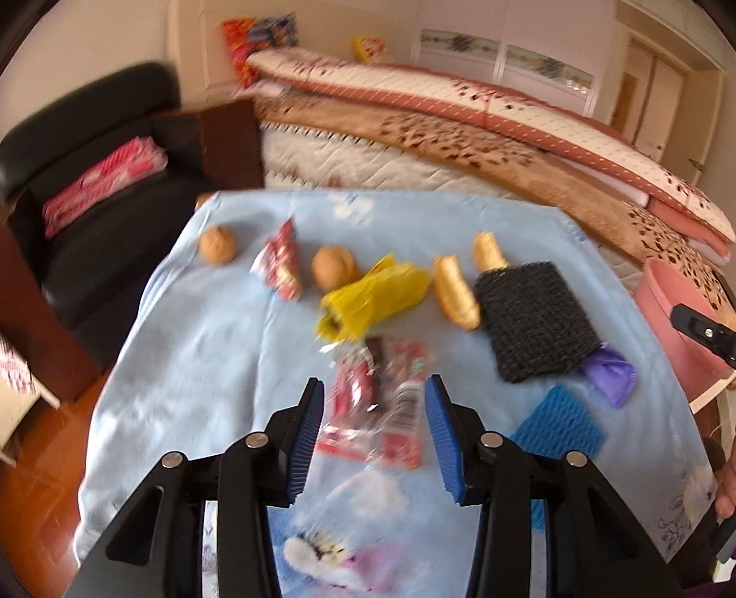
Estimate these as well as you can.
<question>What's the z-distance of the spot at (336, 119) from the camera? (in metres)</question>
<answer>0.641m</answer>
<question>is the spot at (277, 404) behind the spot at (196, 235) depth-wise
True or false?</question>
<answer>False</answer>
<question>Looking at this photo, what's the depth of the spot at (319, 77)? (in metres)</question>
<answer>0.781m</answer>
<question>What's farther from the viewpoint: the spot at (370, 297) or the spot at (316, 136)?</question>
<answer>The spot at (316, 136)</answer>
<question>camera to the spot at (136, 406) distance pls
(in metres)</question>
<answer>0.130m</answer>
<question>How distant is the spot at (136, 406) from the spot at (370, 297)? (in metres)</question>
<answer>0.162m</answer>
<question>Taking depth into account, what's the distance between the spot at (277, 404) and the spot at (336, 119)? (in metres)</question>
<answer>0.705m</answer>
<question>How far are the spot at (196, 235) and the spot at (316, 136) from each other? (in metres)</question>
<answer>0.562m</answer>
